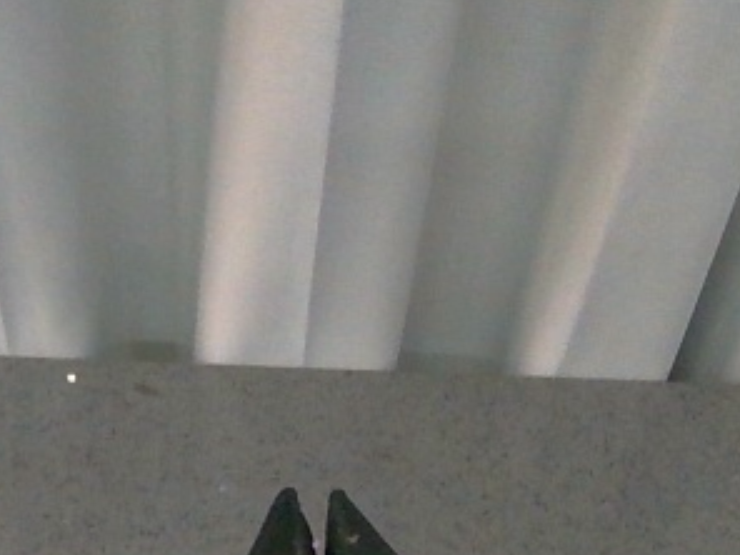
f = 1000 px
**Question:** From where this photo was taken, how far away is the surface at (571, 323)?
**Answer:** ~23.7 inches

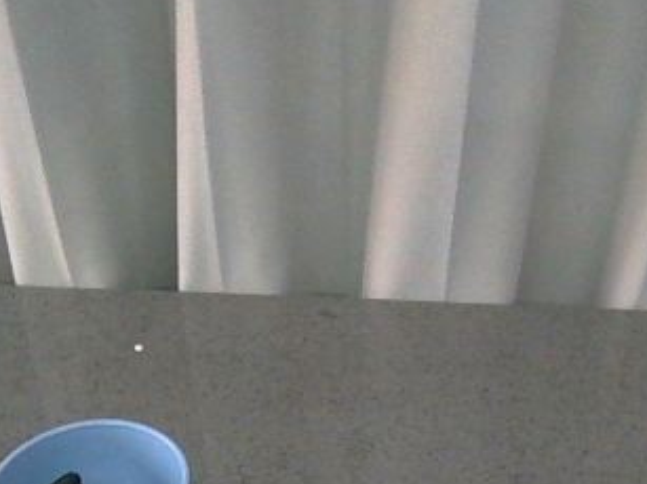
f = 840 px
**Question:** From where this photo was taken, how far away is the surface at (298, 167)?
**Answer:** ~25.6 inches

